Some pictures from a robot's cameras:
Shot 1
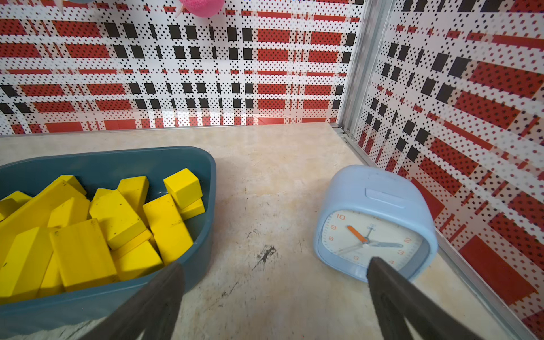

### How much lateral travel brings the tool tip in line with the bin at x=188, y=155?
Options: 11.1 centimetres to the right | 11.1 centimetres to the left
11.1 centimetres to the left

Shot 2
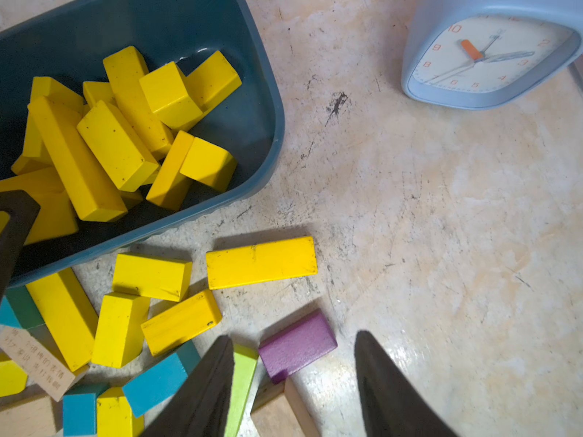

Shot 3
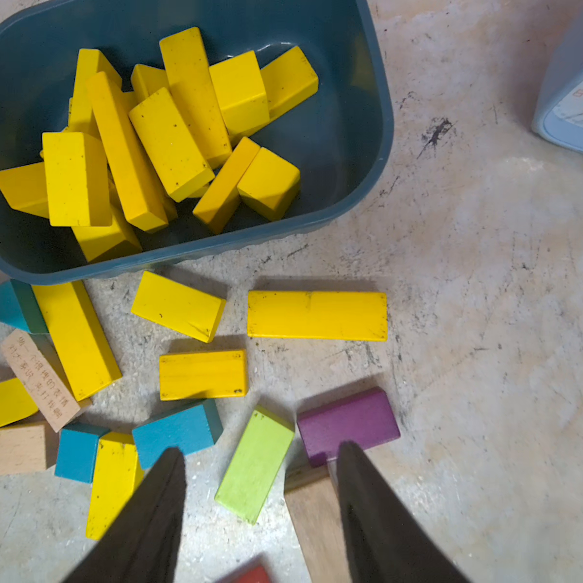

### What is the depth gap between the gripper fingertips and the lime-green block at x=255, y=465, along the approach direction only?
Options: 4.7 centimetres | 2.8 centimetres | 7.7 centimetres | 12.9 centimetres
7.7 centimetres

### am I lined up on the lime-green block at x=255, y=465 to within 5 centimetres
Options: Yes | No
No

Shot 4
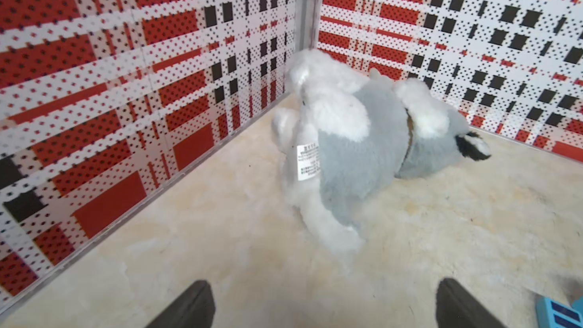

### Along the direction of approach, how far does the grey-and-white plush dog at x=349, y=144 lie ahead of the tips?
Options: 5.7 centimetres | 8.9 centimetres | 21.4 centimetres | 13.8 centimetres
13.8 centimetres

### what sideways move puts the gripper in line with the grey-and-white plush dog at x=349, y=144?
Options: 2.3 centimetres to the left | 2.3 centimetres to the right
2.3 centimetres to the right

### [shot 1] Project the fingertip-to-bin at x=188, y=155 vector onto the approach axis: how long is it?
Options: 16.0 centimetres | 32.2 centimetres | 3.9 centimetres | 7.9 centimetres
16.0 centimetres

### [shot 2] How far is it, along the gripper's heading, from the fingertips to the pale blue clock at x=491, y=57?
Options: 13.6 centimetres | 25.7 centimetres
13.6 centimetres

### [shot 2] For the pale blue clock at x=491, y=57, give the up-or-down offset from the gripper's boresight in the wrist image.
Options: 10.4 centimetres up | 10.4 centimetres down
10.4 centimetres up

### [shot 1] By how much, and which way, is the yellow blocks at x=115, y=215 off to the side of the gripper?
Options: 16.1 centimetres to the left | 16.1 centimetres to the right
16.1 centimetres to the left

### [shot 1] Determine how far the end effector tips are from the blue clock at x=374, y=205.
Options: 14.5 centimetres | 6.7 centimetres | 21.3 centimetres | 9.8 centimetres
9.8 centimetres

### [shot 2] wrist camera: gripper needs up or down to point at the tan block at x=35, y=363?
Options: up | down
down

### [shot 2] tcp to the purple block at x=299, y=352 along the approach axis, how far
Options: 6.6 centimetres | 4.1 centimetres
6.6 centimetres

